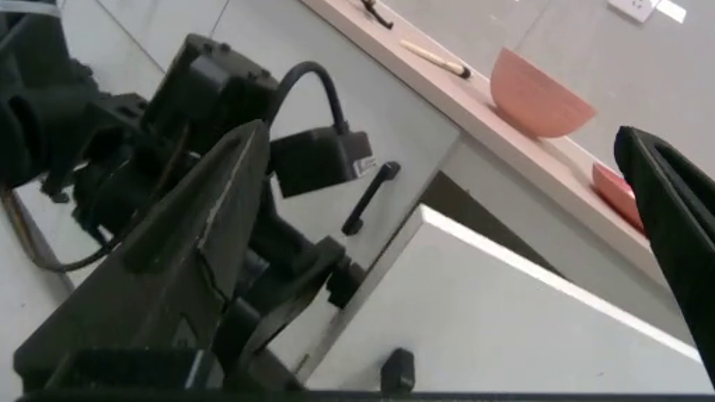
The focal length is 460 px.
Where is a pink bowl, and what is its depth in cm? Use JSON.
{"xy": [540, 107], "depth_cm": 53.0}
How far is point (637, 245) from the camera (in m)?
0.392
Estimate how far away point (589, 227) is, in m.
0.407
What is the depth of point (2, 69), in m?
0.229
